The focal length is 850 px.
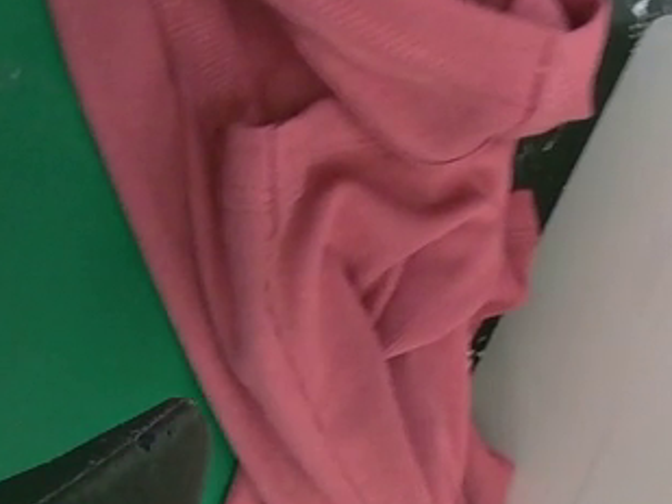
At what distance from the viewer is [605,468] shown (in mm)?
269

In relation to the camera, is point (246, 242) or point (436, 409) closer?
point (246, 242)

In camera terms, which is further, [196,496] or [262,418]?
[262,418]

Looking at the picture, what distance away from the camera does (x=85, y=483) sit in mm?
106

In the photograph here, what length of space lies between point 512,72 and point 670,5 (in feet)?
0.727

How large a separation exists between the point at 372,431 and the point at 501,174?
0.090 metres

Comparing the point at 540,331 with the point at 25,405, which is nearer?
the point at 25,405

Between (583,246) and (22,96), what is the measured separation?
21.1 centimetres

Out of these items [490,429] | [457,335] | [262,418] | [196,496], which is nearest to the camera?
[196,496]

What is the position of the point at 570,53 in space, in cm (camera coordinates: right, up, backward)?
(6.2, 5.2, -22.1)

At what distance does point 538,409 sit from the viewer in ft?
1.000

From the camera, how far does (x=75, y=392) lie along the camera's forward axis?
0.748 ft

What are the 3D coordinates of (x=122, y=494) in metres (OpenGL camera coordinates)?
(-0.028, -0.032, -0.115)

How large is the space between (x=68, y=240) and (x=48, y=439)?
0.170 ft

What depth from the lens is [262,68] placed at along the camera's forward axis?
0.737 ft

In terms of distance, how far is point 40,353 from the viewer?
0.724 ft

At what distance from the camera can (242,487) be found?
0.856ft

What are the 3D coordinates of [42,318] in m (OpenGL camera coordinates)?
(-0.071, -0.017, -0.219)

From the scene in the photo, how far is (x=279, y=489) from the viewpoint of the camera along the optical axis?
251 millimetres

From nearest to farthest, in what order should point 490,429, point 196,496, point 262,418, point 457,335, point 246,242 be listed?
point 196,496 < point 246,242 < point 262,418 < point 457,335 < point 490,429

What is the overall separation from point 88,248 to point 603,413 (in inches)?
6.82

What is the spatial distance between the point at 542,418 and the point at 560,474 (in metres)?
0.025

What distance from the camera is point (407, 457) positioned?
0.243 meters
